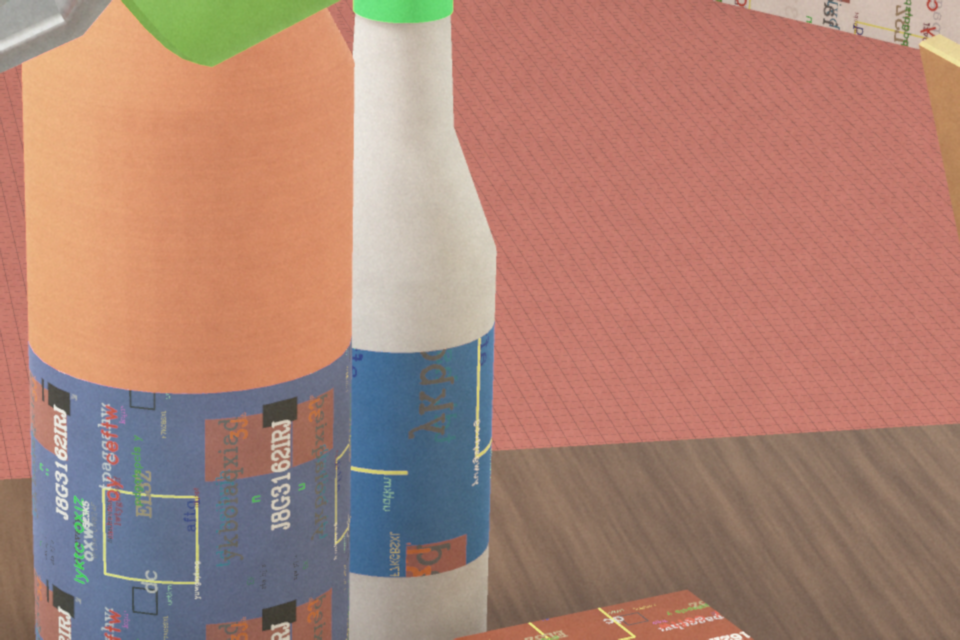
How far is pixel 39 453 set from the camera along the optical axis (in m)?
0.918

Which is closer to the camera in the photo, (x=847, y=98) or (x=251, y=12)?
(x=251, y=12)

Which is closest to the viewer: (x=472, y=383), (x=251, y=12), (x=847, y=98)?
(x=251, y=12)

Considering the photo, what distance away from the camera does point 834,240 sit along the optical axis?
344.8 centimetres

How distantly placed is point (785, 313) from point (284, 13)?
2815 millimetres

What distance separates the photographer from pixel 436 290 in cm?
102.3

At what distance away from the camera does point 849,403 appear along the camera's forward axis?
303.2cm

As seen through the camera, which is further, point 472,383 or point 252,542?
point 472,383

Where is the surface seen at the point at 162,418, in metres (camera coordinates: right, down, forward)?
(-0.083, 0.026, 0.888)

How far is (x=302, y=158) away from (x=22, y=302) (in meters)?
2.380

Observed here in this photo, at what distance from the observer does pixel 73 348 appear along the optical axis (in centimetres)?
89.1

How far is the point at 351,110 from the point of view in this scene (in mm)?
897

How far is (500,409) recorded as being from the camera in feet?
9.841

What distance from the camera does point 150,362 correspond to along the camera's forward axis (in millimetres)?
883

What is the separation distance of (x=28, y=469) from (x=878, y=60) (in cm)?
155.4

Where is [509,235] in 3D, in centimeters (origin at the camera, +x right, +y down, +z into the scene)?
(3.0, -8.6, 343.9)

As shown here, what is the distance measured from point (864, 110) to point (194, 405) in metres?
3.044

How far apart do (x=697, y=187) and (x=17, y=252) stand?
0.734 metres

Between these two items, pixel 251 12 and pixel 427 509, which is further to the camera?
pixel 427 509

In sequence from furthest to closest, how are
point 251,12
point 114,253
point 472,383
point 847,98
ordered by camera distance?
point 847,98 → point 472,383 → point 114,253 → point 251,12

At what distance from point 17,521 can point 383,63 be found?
262mm

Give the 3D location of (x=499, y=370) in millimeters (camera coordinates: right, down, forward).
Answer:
(18, 46, 3088)

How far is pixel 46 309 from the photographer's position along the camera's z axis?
2.943 feet
